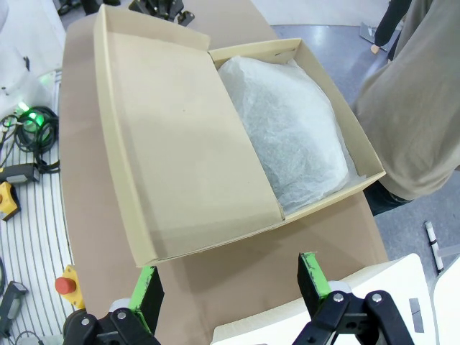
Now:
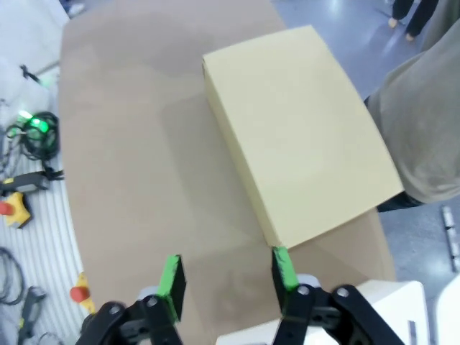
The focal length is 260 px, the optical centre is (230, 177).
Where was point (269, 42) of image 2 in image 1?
[267, 43]
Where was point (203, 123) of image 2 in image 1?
hidden
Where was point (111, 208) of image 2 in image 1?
[107, 193]
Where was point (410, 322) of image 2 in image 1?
[412, 299]
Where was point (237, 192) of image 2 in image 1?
hidden
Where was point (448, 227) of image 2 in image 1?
[432, 242]
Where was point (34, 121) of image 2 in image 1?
[30, 114]
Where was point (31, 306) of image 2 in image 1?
[11, 303]
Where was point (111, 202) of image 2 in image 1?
[108, 186]
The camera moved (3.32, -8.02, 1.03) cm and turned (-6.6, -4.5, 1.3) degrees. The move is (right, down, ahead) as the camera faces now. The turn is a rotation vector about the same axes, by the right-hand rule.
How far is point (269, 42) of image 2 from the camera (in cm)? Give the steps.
Same point in image 1: (267, 43)
Lens distortion: too large to triangulate
Depth by eye ≈ 41.6 cm
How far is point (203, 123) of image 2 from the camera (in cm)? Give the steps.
Same point in image 1: hidden, so can't triangulate
Depth by eye ≈ 50.8 cm
